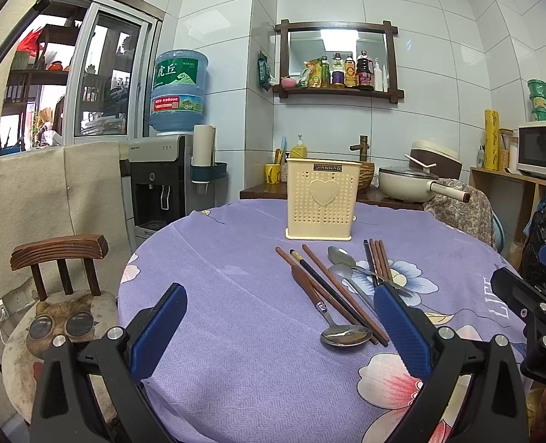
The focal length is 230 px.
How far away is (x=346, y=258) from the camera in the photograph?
1.143 ft

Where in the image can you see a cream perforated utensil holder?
[322, 199]

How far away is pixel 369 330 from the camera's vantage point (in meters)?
0.182

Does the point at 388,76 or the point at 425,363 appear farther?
the point at 388,76

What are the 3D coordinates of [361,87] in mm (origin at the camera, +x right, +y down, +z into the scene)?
(477, -724, 1036)

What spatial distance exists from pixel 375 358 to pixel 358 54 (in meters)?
1.507

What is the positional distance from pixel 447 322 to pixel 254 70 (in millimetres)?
1207

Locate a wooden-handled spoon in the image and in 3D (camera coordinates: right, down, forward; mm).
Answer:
(343, 336), at (61, 102, 181)

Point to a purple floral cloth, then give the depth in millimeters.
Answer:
(223, 275), 312 millimeters

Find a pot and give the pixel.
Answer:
(408, 182)

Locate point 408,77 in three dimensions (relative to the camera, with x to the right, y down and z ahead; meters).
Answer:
(0.806, -0.861, 1.011)

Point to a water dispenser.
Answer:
(163, 184)

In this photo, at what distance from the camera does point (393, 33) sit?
0.933 m

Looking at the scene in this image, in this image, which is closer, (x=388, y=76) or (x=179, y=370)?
(x=179, y=370)

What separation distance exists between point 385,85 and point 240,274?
1.287m

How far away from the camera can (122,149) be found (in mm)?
866

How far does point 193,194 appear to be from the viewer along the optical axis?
0.939m

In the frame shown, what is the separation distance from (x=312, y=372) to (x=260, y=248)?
263mm

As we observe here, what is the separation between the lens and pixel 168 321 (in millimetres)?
88

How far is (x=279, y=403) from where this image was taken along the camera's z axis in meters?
0.129

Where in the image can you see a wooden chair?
[59, 252]

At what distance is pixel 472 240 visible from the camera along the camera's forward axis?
386 millimetres

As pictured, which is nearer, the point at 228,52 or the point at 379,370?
the point at 379,370
